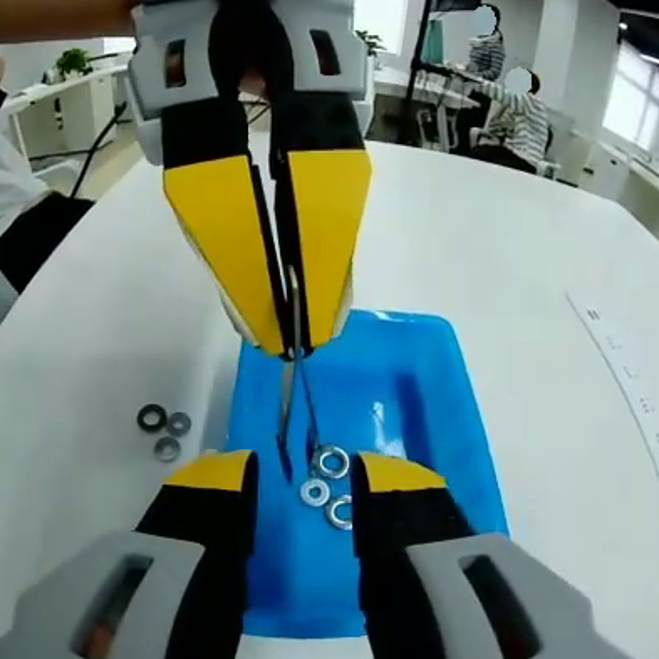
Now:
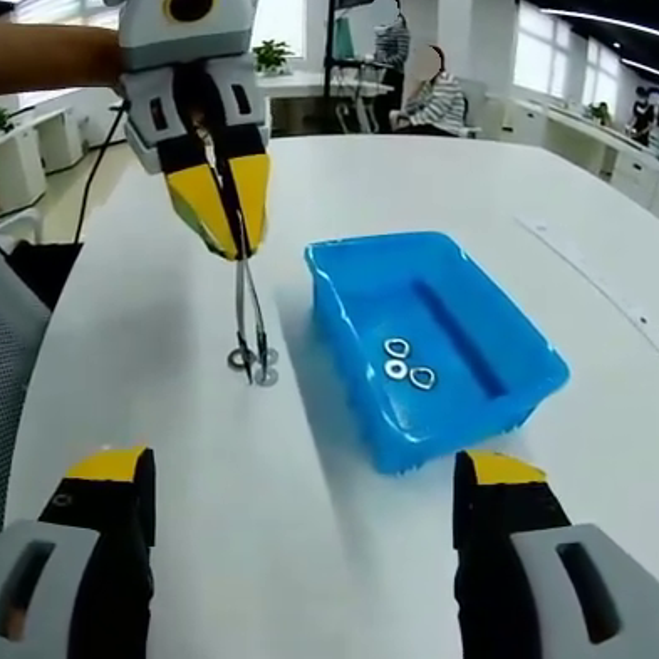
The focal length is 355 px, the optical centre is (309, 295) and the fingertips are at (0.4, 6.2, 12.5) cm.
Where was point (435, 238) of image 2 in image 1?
[436, 325]
